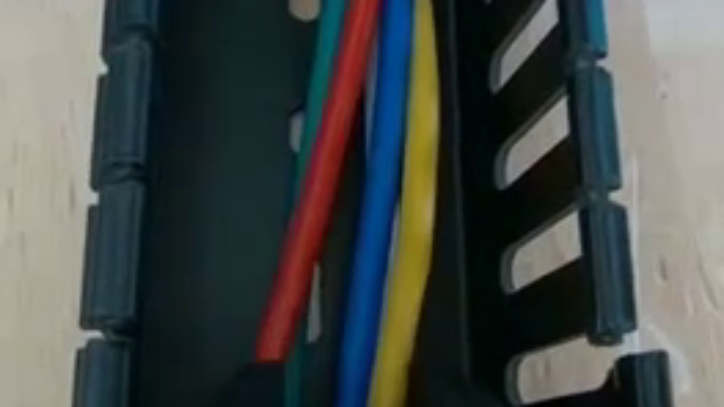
**Question:** what is distance of pixel (499, 292) to the camera
I need it in cm. Roughly is fine. Format: JSON
**Answer:** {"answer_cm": 12}

**Question:** Find the distance between pixel (375, 6) and the camera. I need it in cm. Roughly is fine. Format: JSON
**Answer:** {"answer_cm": 13}

**Question:** Tell me the distance from the viewpoint to pixel (395, 34). I need it in cm. Roughly is fine. Format: JSON
**Answer:** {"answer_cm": 13}

